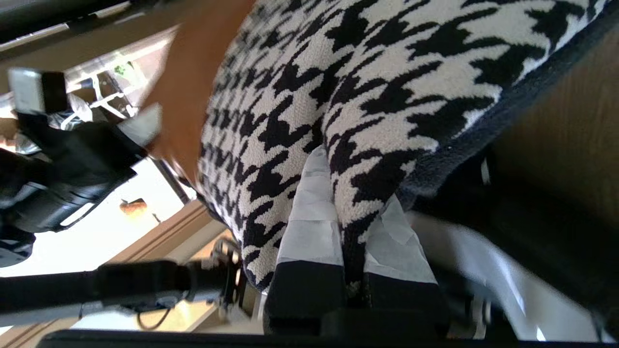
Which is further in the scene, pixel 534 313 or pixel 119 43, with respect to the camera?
pixel 119 43

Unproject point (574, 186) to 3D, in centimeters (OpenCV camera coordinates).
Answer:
(36.6, 1.7, 42.6)

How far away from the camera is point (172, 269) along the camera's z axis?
0.553 meters

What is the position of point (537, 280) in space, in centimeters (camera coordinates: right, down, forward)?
(23.5, 11.0, 31.9)

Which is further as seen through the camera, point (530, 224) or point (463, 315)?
point (463, 315)

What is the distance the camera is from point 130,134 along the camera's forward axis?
13.49 inches

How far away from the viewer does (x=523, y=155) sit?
47.0 centimetres

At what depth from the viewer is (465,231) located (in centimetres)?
34.3

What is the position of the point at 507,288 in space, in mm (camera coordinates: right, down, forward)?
(227, 132, 356)

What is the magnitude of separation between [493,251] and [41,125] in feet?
1.668

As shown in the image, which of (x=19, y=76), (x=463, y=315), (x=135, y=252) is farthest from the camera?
(x=135, y=252)

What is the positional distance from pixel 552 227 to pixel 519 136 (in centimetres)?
17.6

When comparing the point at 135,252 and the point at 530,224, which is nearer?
the point at 530,224

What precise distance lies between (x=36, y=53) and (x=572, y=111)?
0.883 metres

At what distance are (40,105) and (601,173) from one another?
0.671 meters

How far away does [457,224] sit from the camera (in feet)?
1.138

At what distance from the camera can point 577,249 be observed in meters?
0.330

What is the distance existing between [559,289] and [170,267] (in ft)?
1.842

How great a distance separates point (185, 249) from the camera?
1.536 m

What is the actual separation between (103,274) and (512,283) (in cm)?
59.6

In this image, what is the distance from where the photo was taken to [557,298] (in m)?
0.316

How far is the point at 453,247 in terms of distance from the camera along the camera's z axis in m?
0.378

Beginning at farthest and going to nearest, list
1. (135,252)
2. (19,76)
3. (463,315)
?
(135,252) > (463,315) > (19,76)
